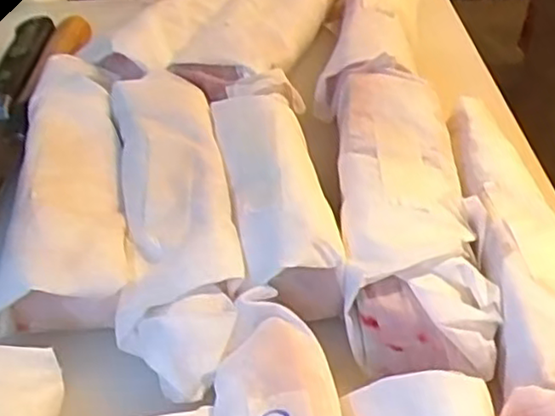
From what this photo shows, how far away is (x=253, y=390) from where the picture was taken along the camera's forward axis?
25.9 centimetres

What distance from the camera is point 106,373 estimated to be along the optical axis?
0.320m

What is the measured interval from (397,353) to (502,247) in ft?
0.233

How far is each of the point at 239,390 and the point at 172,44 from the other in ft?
0.824

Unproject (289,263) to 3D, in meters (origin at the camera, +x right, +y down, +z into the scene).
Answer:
(0.005, 0.024, 0.291)

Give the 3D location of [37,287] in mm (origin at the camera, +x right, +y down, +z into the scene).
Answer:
(-99, 33, 281)

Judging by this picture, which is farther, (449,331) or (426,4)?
(426,4)

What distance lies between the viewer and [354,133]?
0.369m

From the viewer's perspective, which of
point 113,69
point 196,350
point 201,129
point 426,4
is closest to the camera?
point 196,350

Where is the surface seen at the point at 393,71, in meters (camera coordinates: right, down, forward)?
(0.070, -0.083, 0.410)

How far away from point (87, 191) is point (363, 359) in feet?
0.524

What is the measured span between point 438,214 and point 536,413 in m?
0.113

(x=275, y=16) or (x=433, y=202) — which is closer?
(x=433, y=202)

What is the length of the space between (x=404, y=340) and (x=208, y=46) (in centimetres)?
22.9

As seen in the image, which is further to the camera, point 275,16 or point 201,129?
point 275,16

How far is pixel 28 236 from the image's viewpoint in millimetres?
300

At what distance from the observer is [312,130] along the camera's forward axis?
439mm

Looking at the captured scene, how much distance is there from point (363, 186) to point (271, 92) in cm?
9.3

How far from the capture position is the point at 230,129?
1.227 feet

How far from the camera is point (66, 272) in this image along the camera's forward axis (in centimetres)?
28.8

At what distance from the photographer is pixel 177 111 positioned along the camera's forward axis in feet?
1.268

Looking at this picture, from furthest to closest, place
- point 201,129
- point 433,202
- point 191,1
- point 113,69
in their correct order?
1. point 191,1
2. point 113,69
3. point 201,129
4. point 433,202

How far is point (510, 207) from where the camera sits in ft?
1.097
